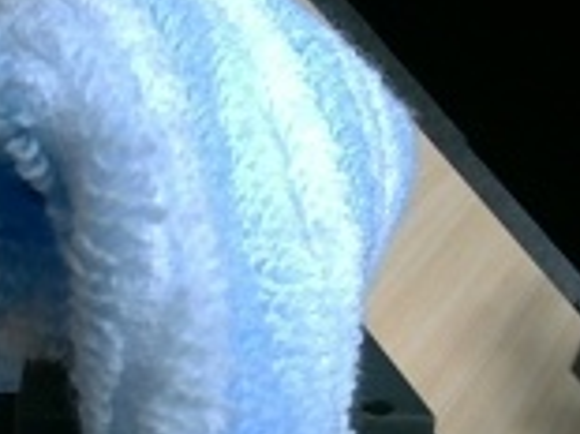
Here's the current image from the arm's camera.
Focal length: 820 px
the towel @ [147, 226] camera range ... 0.069m.
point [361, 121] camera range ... 0.087m.
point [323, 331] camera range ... 0.073m.
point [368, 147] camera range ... 0.087m.
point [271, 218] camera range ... 0.073m.
